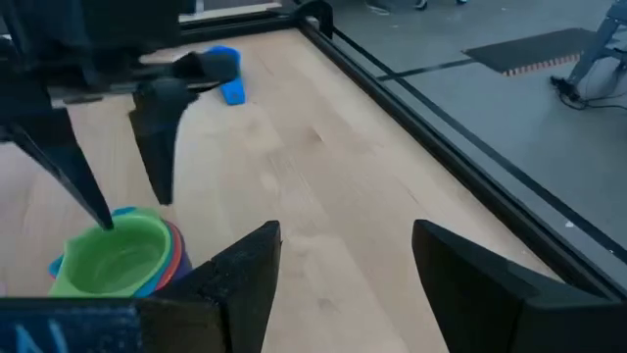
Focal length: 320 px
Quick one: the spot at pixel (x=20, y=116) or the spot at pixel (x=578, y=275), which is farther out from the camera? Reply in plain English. Between the spot at pixel (x=578, y=275) and the spot at pixel (x=20, y=116), the greater distance from the camera belongs to the spot at pixel (x=578, y=275).
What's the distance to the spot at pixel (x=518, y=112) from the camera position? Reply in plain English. The spot at pixel (x=518, y=112) has a depth from the camera of 200.8 centimeters.
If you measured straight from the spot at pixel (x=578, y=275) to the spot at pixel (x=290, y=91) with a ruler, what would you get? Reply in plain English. The 3D distance between the spot at pixel (x=578, y=275) and the spot at pixel (x=290, y=91) comes to 41.2 centimeters.
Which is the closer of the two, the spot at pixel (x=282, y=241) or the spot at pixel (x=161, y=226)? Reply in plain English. Measured from the camera, the closer of the spot at pixel (x=282, y=241) and the spot at pixel (x=161, y=226) is the spot at pixel (x=161, y=226).
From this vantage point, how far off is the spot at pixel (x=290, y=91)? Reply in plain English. The spot at pixel (x=290, y=91) is at a depth of 49.8 centimeters.
